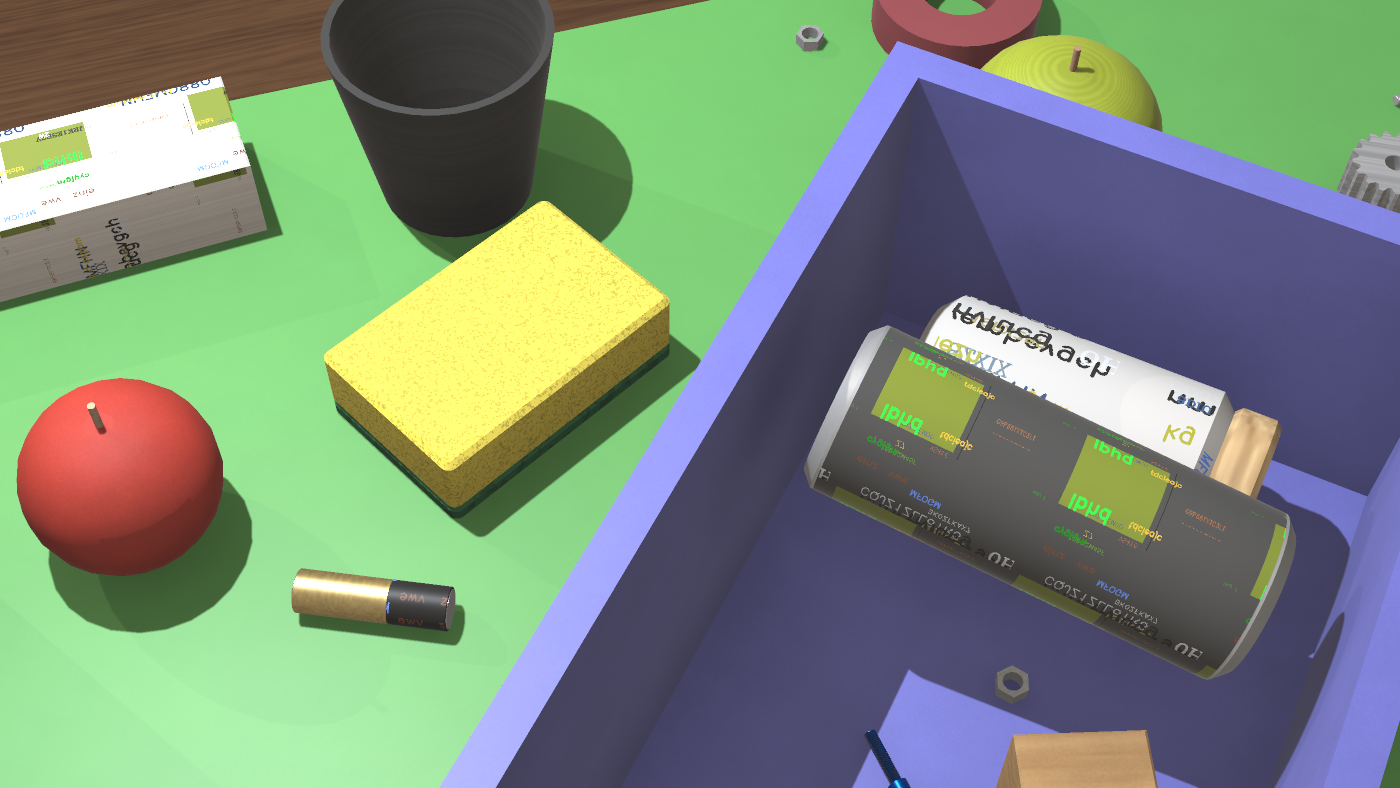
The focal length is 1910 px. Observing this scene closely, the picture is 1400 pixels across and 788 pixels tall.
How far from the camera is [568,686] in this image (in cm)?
47.9

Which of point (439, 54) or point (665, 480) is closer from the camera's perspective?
point (665, 480)

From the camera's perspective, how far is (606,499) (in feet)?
2.10

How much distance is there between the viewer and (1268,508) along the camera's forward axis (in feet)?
1.77

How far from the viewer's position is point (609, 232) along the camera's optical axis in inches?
27.96

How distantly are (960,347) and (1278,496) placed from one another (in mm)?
131

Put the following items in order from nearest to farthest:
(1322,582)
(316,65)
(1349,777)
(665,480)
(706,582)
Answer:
1. (1349,777)
2. (665,480)
3. (706,582)
4. (1322,582)
5. (316,65)

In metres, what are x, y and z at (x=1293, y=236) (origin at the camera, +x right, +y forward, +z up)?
(0.177, 0.570, 0.047)

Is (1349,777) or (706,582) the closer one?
(1349,777)

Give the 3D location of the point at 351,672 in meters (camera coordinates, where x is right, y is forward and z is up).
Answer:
(-0.110, 0.603, -0.088)

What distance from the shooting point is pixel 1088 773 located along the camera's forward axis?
54.1cm

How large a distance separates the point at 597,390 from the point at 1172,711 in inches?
8.48

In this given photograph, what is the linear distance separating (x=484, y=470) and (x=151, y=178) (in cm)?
16.6

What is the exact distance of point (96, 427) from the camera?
1.921 ft

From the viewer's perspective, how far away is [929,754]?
585 millimetres

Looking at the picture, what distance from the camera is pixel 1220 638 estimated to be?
0.53 m

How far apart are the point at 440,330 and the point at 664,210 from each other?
11.5cm
